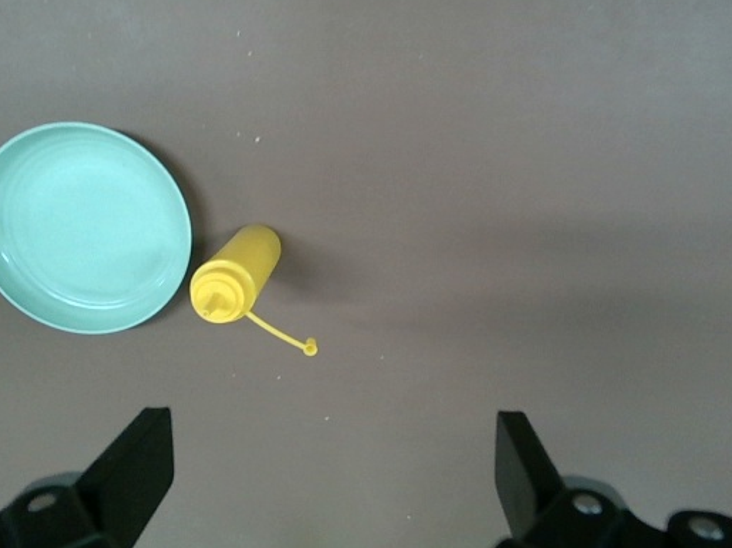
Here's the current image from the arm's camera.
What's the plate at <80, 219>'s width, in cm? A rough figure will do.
20
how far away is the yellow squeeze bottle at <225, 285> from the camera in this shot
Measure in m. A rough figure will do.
0.38
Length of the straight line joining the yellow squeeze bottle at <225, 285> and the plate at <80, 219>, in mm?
227
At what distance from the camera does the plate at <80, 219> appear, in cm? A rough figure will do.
52
